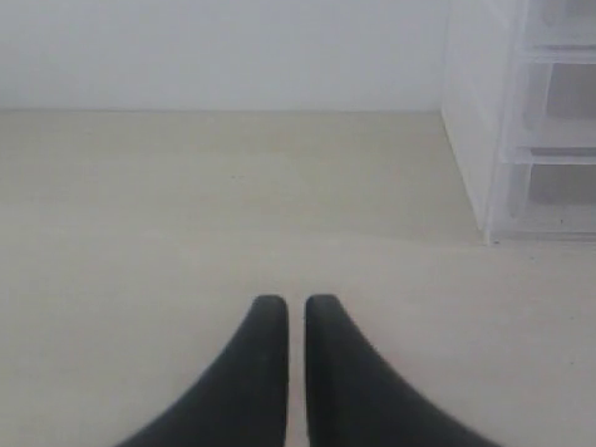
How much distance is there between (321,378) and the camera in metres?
0.088

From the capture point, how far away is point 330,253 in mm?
465

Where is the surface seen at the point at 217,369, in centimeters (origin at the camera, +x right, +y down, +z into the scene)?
(-1.1, 2.0, 8.6)

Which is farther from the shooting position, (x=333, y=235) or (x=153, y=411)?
(x=333, y=235)

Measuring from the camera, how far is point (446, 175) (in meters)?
0.561

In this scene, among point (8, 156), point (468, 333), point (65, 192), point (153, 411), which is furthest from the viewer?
point (8, 156)

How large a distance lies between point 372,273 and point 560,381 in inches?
5.49

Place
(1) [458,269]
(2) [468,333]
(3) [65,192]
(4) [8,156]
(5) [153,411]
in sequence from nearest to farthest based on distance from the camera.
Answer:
1. (5) [153,411]
2. (2) [468,333]
3. (1) [458,269]
4. (3) [65,192]
5. (4) [8,156]

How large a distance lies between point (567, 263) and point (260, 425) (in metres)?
0.424

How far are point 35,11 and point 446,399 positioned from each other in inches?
22.47

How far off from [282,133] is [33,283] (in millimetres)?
298

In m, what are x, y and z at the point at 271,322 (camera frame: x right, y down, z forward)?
(-0.004, 0.017, 0.104)

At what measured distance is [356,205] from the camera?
522 mm

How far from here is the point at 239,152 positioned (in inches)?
24.11

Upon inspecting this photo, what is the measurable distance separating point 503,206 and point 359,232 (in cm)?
10.9

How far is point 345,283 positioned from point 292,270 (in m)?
0.040

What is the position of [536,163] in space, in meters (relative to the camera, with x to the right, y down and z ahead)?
(0.167, -0.042, 0.433)

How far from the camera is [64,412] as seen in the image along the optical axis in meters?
0.348

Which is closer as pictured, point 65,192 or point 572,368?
point 572,368

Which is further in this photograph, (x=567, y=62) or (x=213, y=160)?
(x=213, y=160)

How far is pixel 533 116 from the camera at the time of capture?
42.3 centimetres

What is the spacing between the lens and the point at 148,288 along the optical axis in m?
0.437

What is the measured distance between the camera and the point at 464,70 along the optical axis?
21.19 inches
